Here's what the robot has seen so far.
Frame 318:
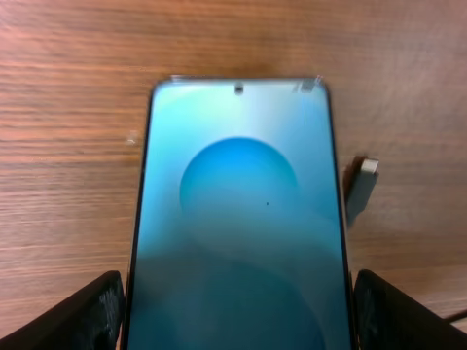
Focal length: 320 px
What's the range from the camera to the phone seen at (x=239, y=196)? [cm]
Estimated at 8.6 cm.

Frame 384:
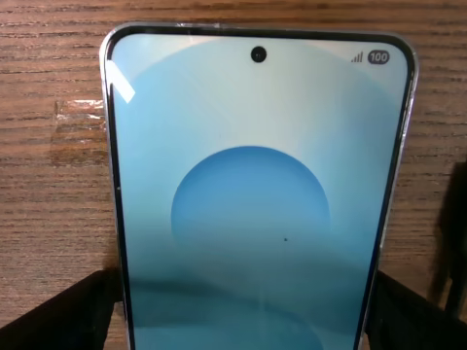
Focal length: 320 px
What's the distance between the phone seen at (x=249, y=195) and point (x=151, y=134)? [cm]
Somewhere around 2.8 cm.

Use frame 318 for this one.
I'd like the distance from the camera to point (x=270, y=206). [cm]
About 8.5 cm from the camera.

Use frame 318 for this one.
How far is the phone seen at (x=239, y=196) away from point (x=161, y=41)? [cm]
Roughly 7.5 cm in a straight line.

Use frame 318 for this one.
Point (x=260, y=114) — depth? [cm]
9.1 cm from the camera.

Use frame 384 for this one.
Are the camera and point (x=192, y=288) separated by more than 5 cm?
Yes

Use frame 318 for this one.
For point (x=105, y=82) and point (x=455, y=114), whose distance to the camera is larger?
Point (x=455, y=114) sits farther back.

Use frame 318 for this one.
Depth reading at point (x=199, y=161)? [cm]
Estimated at 8.9 cm.

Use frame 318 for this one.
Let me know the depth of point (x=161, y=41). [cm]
Depth: 12.3 cm.

